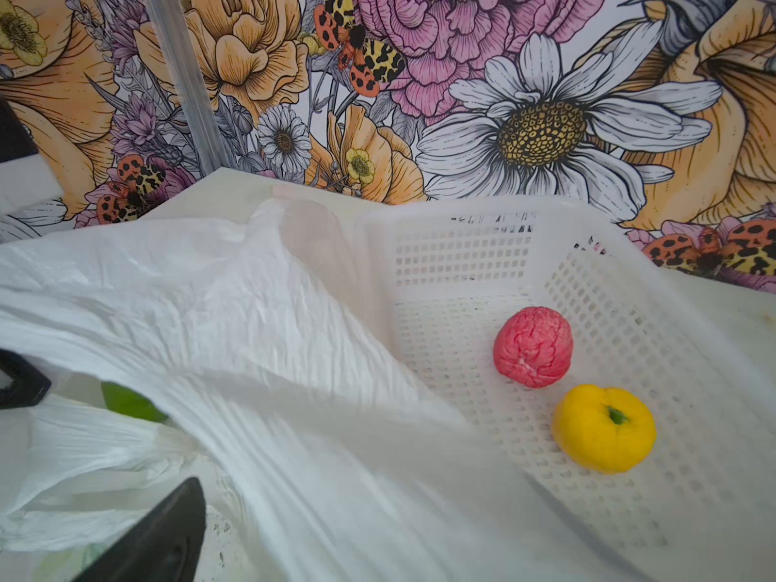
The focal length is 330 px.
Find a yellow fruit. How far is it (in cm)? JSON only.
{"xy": [605, 433], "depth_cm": 24.2}
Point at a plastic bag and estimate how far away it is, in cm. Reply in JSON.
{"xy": [203, 312], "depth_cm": 15.0}
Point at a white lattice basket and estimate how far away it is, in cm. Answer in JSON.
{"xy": [721, 510], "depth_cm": 22.0}
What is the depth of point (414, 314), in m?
0.40
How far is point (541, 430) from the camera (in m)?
0.30
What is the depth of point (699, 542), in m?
0.22
